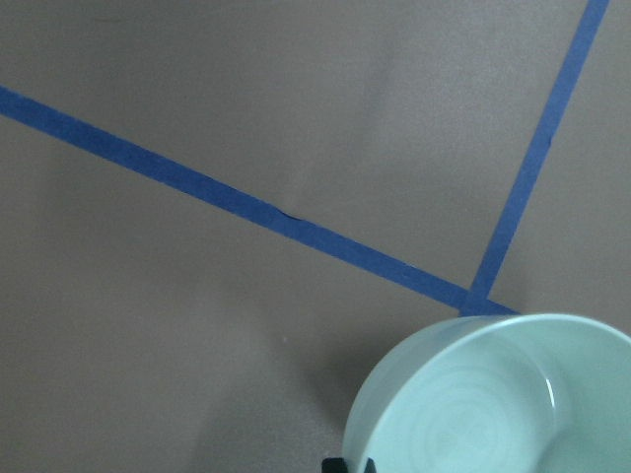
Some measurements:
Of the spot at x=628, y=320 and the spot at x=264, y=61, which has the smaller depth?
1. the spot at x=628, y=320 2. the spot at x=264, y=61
2.
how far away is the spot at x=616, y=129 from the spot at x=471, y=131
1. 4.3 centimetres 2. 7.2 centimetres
2.
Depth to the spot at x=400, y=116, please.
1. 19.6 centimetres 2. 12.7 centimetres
1.
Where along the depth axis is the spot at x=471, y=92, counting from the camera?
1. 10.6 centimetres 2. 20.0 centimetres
2.
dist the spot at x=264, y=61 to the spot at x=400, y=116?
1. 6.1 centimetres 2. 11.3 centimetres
1.
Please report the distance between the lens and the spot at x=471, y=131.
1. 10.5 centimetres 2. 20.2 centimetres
2.
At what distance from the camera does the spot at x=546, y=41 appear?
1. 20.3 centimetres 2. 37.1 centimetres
1.
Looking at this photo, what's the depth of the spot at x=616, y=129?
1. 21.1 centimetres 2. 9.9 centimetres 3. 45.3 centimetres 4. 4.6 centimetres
1.
